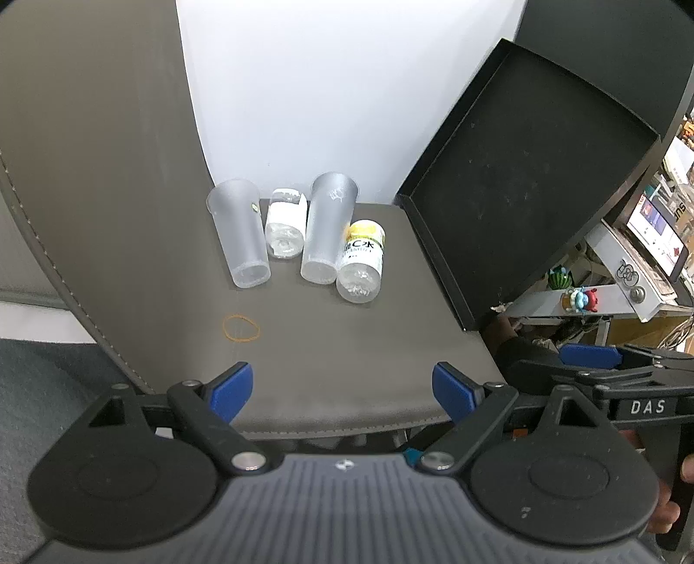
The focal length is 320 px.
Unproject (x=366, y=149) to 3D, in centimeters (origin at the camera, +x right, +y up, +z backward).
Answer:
(3.9, 26.0, -56.4)

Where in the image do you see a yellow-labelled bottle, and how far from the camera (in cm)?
(362,260), 43.5 cm

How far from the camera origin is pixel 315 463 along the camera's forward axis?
6.1cm

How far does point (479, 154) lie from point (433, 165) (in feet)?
0.386

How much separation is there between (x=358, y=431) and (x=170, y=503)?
0.328 m

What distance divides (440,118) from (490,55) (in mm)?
166

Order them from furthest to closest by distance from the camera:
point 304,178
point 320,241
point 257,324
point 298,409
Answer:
1. point 304,178
2. point 320,241
3. point 257,324
4. point 298,409

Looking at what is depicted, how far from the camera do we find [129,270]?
0.219 metres

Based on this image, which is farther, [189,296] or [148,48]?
[189,296]

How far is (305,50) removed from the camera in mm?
397

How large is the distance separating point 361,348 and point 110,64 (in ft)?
1.360

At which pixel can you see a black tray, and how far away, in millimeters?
(521, 191), 430 millimeters

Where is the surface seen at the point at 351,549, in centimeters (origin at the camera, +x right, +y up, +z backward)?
(0.1, -4.0, -3.9)

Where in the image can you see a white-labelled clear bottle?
(284, 228)

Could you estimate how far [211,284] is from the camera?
0.407 metres

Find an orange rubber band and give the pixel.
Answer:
(241,329)

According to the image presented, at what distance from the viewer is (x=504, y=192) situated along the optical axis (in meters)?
0.459

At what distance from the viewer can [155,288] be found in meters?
0.267

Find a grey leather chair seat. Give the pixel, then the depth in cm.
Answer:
(347, 347), 41.7 cm

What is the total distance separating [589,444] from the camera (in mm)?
55

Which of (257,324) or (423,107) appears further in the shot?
(423,107)

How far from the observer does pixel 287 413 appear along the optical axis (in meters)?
0.340
